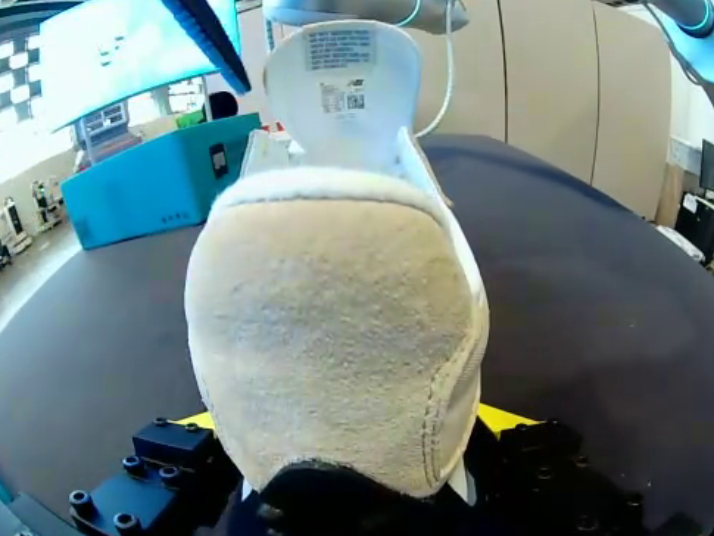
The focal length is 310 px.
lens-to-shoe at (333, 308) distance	1.9 inches
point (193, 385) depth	6.3 inches
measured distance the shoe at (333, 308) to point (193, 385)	6.2 inches
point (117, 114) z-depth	85.4 inches
